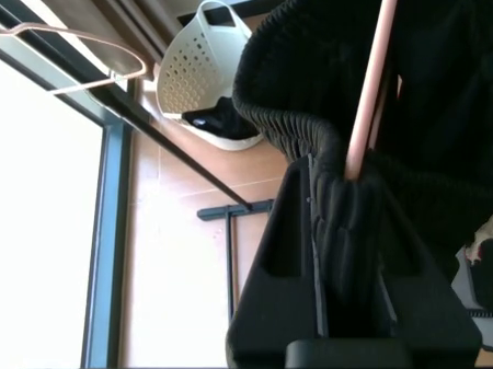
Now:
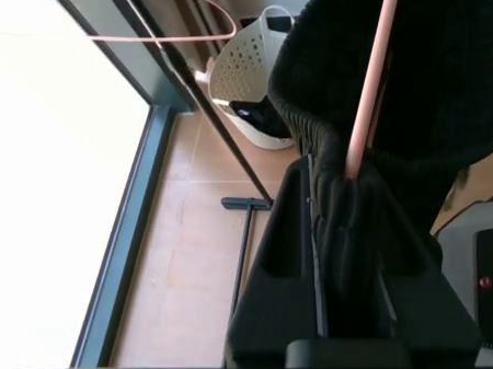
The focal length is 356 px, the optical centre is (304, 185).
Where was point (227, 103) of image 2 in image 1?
[179, 116]
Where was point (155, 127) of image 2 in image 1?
[112, 146]
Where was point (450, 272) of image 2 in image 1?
hidden
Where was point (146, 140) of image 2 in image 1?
[105, 164]
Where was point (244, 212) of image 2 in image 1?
[223, 221]
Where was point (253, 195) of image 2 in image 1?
[228, 202]
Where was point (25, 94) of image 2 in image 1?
out of view
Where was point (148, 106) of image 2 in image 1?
[100, 128]
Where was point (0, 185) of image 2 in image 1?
out of view
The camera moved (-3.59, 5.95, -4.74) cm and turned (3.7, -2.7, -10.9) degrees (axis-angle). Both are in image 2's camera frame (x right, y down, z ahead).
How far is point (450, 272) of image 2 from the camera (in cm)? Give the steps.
In image 1: hidden, so can't triangulate
Estimated depth ≈ 95.8 cm
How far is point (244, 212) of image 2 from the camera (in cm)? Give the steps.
In image 1: (223, 221)
Lens distortion: small
Corrected for the turn = (223, 221) rotated by (-3.7, 2.7, 10.9) degrees = (232, 229)
Disparity in y = 229 - 212 = 17 px
Pixels from centre = 229 - 185 = 44 px
Depth = (focal length * move down - pixels from centre * move ahead) / disparity = (356 * 5.95 - 44 * (-4.74)) / 17 = (2118.2 - (-208.56)) / 17 = 2326.76 / 17 = 136.9 cm
